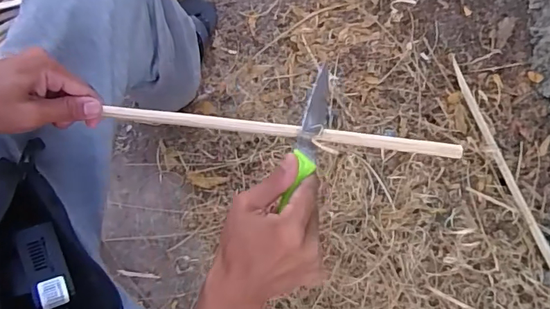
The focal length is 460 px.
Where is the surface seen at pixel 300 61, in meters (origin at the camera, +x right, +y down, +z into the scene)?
(0.056, -0.199, 0.982)

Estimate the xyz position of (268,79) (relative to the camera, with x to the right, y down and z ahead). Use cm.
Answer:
(-1.4, -16.0, 97.5)

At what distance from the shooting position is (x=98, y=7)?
18.65 inches

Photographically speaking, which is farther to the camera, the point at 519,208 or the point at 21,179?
the point at 519,208

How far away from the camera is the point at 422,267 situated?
859 millimetres

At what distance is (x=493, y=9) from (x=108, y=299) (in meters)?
0.947

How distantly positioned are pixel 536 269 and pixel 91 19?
905mm

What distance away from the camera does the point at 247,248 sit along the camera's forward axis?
1.265ft

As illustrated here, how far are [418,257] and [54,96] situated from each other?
2.263ft

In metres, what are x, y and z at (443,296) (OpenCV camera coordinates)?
(0.310, 0.261, 0.843)

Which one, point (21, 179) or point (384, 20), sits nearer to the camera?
point (21, 179)

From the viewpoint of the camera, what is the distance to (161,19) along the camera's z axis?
56.9cm

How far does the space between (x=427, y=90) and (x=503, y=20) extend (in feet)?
0.717

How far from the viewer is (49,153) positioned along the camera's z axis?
0.510m

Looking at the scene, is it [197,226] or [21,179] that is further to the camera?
[197,226]

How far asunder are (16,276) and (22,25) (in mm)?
259

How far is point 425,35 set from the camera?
3.218ft

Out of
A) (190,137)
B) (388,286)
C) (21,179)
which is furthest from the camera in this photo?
(190,137)

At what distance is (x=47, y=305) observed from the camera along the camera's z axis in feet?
1.244

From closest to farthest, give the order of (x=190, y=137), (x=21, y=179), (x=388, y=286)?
(x=21, y=179), (x=388, y=286), (x=190, y=137)

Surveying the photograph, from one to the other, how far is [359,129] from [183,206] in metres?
0.388

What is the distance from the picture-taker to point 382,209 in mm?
899

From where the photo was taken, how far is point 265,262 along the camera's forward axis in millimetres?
381
